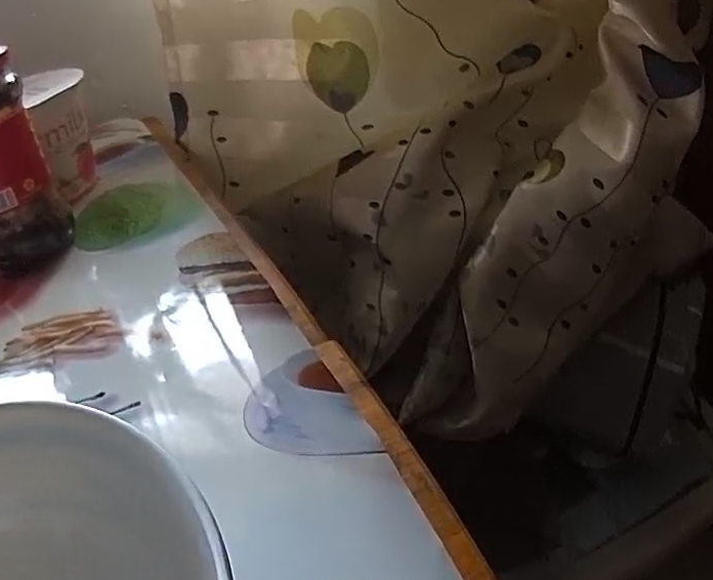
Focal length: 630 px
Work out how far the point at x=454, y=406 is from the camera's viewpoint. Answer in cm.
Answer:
48 cm.
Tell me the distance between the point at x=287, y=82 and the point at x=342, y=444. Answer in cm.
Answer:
30 cm.
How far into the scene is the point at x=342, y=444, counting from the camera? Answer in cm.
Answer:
22 cm.
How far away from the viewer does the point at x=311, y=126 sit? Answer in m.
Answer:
0.45 m.
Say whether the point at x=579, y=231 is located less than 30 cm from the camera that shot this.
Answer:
No.
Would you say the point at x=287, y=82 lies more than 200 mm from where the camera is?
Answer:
Yes.
